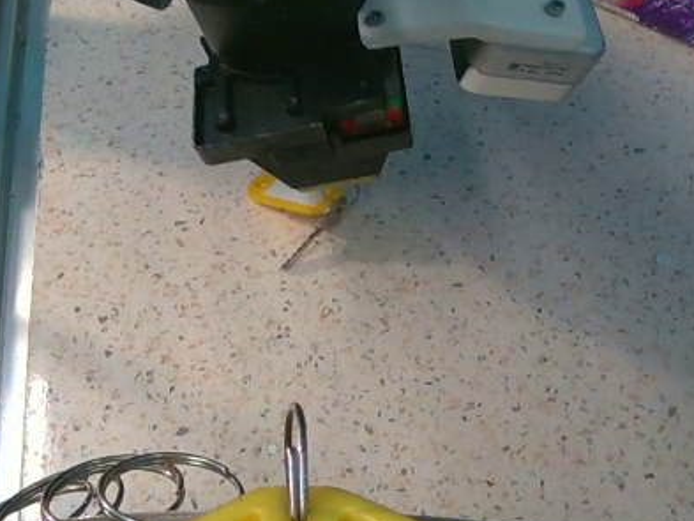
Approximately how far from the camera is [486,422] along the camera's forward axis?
0.897ft

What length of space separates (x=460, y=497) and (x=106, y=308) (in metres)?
0.16

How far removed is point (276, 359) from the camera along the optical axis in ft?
0.93

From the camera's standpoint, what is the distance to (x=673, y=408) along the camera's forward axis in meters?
0.28

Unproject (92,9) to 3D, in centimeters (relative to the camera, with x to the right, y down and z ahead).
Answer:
(-14.9, -14.7, 39.5)

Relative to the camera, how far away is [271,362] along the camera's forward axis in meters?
0.28

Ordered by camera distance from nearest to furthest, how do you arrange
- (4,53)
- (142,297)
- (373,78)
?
(373,78)
(142,297)
(4,53)

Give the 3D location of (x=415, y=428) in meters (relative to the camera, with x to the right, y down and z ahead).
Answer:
(0.026, 0.065, 0.270)

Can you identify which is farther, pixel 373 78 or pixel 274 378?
pixel 274 378

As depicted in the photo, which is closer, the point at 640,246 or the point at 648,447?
the point at 648,447

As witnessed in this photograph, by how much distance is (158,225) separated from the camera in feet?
1.04

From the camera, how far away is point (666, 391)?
0.932ft

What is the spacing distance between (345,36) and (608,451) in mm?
182

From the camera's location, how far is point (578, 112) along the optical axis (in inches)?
14.37

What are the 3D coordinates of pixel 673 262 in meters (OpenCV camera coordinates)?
(0.145, 0.001, 0.318)

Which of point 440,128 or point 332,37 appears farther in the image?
point 440,128

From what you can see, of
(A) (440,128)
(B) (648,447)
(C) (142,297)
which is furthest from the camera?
(A) (440,128)

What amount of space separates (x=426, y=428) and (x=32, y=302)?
17.5 cm

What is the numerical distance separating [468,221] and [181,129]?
0.15 m

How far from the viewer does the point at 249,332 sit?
289 mm

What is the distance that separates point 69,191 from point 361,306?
0.497 feet

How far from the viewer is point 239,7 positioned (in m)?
0.19

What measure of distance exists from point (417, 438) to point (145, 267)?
0.14 m
